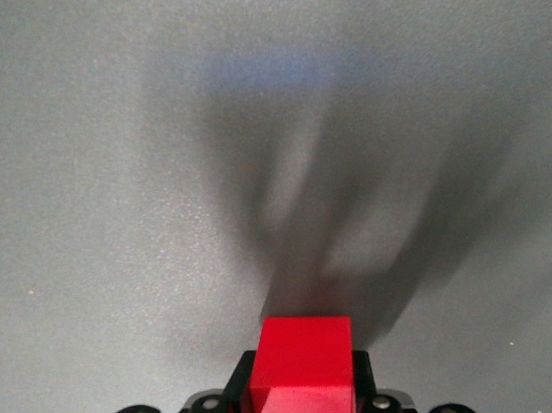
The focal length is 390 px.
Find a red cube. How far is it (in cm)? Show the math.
Position in the image: (301, 386)
Edge pixels: (250, 381), (352, 381)
Span in pixels = 352 - 250 = 102 px
Physical span ≈ 3.4 cm
Depth = focal length * physical span / span in pixels = 390 * 3.4 / 102 = 13.0 cm
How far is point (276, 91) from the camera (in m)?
0.114
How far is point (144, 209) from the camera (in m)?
0.132
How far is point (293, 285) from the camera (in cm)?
15.0
